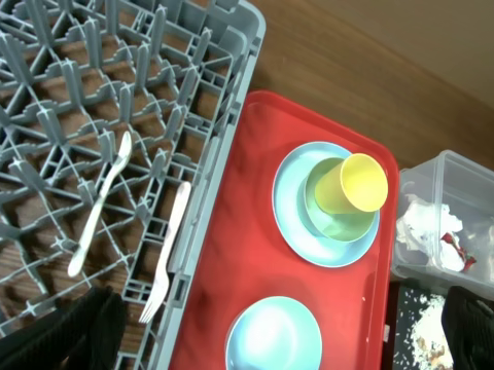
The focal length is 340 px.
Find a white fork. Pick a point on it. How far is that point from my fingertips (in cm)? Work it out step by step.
Where the fingertips would meet: pixel (280, 303), depth ≈ 9.5 cm
White fork: pixel (168, 252), depth ≈ 36.5 cm
Ahead = object depth - fingertip depth = 36.5 - 9.5 = 27.0 cm
Right of the fingertips ≈ -12.6 cm
Down from the fingertips ≈ 4.0 cm
Total distance = sqrt(ahead^2 + right^2 + down^2) = sqrt(27.0^2 + (-12.6)^2 + 4.0^2) = 30.1 cm
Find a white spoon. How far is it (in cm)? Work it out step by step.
Pixel: (98, 206)
Opposite edges: (70, 276), (131, 137)
Apparent size = sqrt((131 - 70)^2 + (276 - 137)^2) = 152 px
Real size ≈ 15.8 cm
Distance from the camera = focal length * real size / apparent size = 340 * 15.8 / 152 = 35.3 cm
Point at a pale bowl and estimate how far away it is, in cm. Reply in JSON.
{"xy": [329, 222], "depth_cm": 48.6}
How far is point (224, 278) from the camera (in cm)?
41.2
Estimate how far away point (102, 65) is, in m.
0.400
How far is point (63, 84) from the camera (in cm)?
38.2
